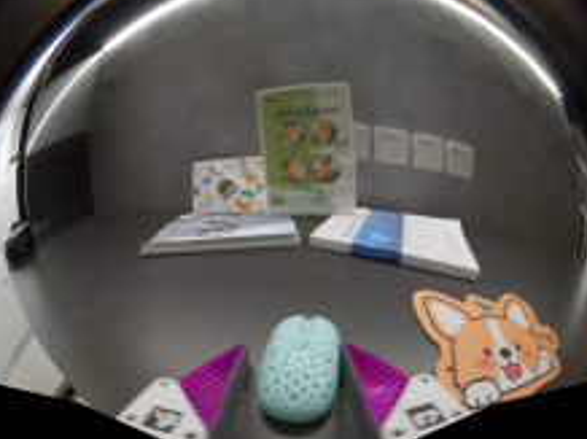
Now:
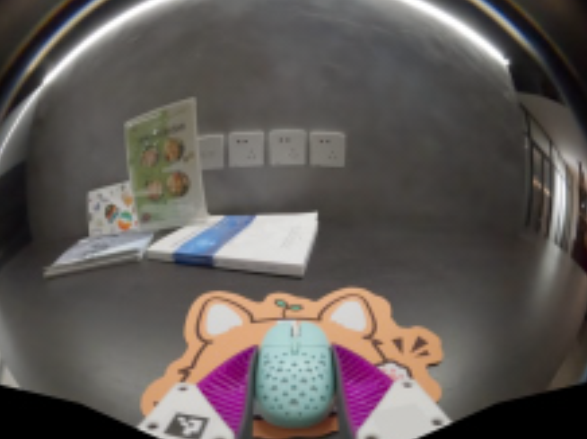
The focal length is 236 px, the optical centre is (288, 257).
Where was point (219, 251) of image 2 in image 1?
[404, 249]
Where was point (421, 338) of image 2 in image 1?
[550, 333]
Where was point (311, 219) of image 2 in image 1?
[456, 226]
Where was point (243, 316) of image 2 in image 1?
[462, 315]
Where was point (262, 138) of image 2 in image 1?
[407, 139]
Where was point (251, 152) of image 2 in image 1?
[397, 150]
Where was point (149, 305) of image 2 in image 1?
[360, 303]
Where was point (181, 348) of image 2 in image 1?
[432, 349]
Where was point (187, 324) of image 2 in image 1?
[423, 323]
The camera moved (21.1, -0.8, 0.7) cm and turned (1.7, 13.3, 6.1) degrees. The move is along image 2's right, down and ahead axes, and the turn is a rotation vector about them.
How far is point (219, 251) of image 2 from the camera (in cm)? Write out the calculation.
In image 1: (404, 249)
Lens distortion: too large to triangulate
Estimated depth ≈ 37.5 cm
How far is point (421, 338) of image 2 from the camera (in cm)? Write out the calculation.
In image 1: (550, 333)
Lens distortion: too large to triangulate
Estimated depth ≈ 21.1 cm
